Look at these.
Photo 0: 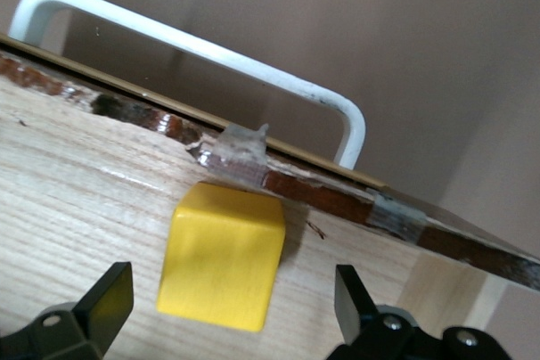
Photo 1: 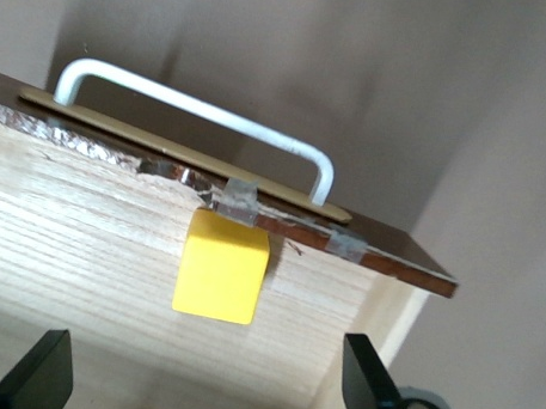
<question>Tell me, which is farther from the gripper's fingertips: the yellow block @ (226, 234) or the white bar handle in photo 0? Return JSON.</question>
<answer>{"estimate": "white bar handle"}</answer>
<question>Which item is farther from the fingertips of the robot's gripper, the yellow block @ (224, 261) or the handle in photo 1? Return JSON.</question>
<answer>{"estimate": "handle"}</answer>
